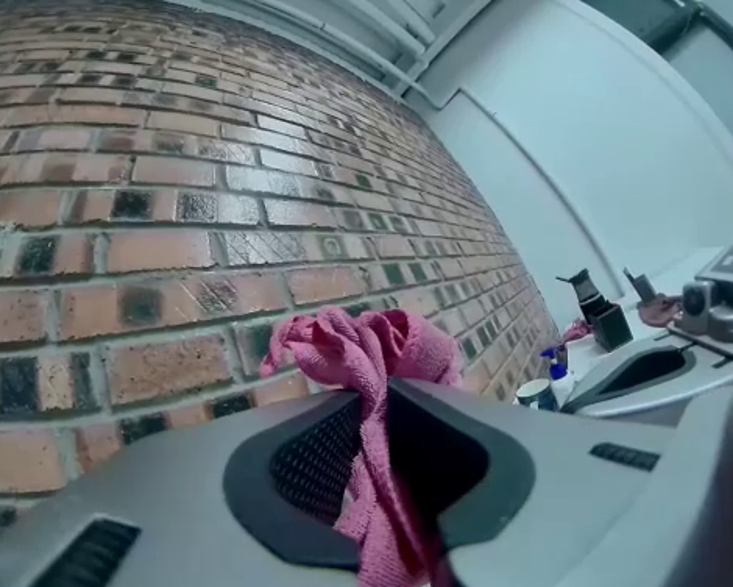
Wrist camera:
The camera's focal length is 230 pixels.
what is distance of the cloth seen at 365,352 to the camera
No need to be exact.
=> 106 mm
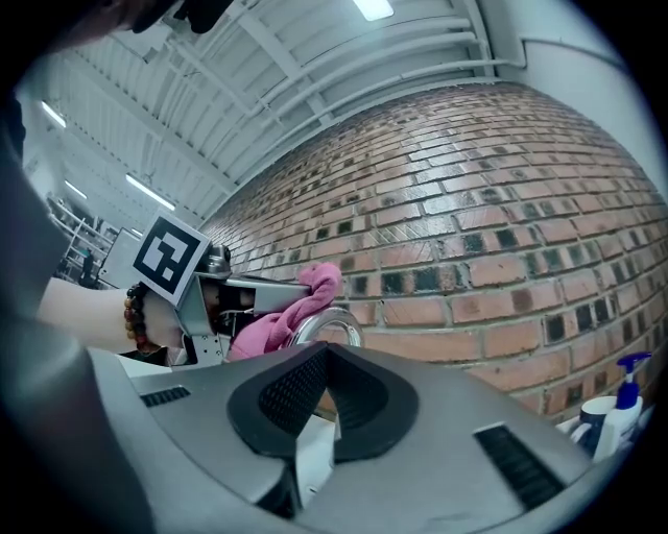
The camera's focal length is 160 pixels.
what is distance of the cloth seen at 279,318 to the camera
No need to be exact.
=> 150 mm
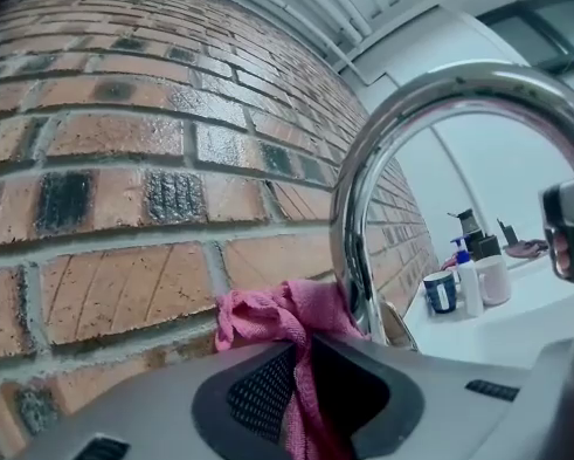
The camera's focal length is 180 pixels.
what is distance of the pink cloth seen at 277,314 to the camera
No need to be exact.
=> 98 mm
